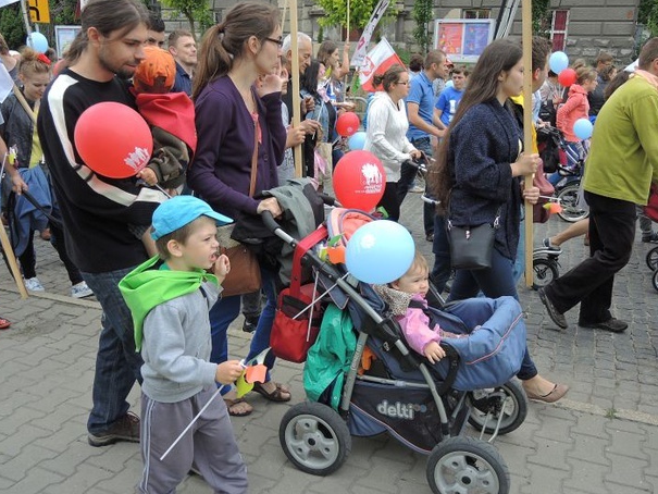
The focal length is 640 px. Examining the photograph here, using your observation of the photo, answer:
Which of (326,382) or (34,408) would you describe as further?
(34,408)

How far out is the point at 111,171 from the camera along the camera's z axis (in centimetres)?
263

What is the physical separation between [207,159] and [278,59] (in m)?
0.66

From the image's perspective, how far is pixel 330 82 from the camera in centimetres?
765

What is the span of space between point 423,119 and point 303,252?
16.6ft

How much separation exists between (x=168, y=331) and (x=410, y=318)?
3.47 feet

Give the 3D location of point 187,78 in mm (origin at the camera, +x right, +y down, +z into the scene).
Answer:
(-1230, -1463, 5633)

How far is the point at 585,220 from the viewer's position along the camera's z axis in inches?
231

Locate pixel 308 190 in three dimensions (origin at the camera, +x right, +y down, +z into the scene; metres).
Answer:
(-0.10, -0.28, 3.27)

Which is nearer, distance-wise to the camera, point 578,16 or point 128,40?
point 128,40

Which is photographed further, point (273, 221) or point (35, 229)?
point (35, 229)

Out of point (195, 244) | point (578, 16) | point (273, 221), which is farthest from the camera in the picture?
point (578, 16)

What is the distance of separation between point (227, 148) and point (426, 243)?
4485 millimetres

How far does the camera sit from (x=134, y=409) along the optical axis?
3.76 m

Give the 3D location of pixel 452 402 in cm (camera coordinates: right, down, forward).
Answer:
(59, 74, 305)

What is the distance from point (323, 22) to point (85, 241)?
25772 millimetres

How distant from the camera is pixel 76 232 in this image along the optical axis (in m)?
2.90

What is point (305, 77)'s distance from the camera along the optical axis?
6388 mm

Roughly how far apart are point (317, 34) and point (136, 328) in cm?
3021

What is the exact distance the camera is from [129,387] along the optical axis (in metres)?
3.30

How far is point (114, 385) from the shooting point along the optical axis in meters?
3.23

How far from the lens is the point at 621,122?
4.41 m

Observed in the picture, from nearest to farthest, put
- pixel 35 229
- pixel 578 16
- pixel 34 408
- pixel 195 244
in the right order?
pixel 195 244, pixel 34 408, pixel 35 229, pixel 578 16
